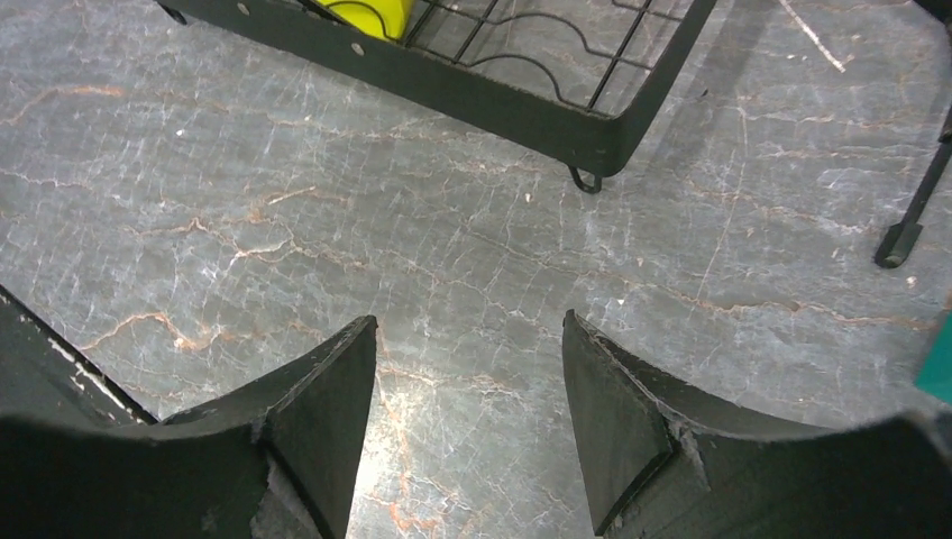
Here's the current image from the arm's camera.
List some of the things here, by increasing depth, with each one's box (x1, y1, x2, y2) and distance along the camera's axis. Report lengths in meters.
teal object: [915, 320, 952, 404], 0.209 m
black tripod: [873, 0, 952, 268], 0.223 m
black wire dish rack: [161, 0, 715, 193], 0.298 m

